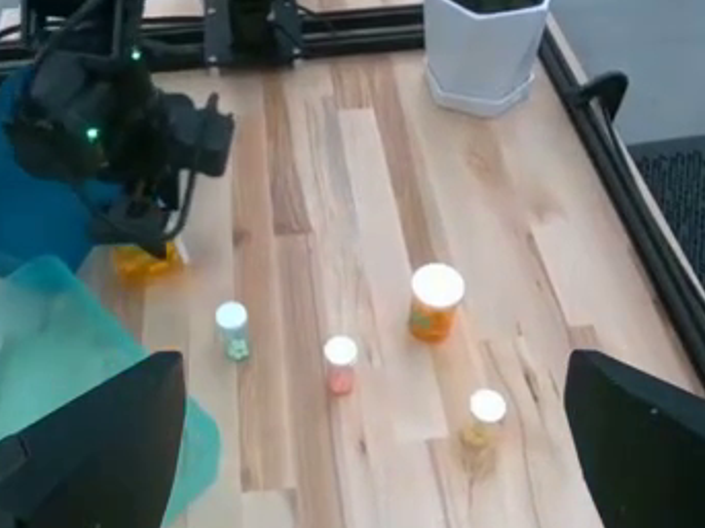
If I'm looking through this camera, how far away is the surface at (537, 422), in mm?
582 mm
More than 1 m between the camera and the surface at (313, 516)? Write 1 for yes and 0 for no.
0
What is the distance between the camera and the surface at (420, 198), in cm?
73.5 cm
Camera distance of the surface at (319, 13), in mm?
920 mm
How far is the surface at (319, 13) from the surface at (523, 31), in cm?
31.6 cm
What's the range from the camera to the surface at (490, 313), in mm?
647 mm
